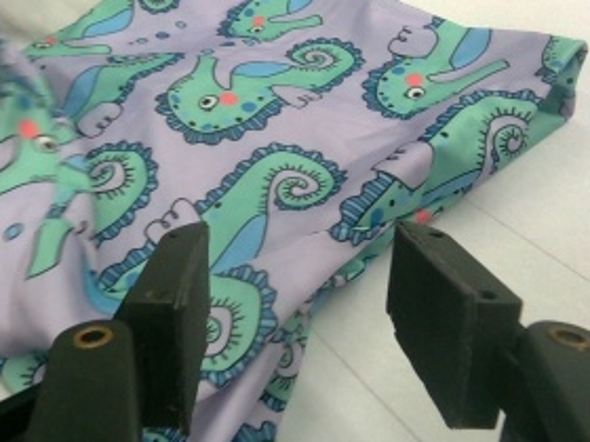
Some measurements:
[INFO] camera range to the spot at (513, 125) (centimeters): 19.0
[INFO] the spot at (106, 76) distance from viewpoint (centimeters): 22.0
[INFO] est. distance the spot at (213, 142) to the spot at (513, 125) (centimeters): 12.2
[INFO] the spot at (20, 11) camera range (centimeters): 32.9
[INFO] farther from camera (the spot at (430, 150) vs the spot at (251, 306)): spot at (430, 150)
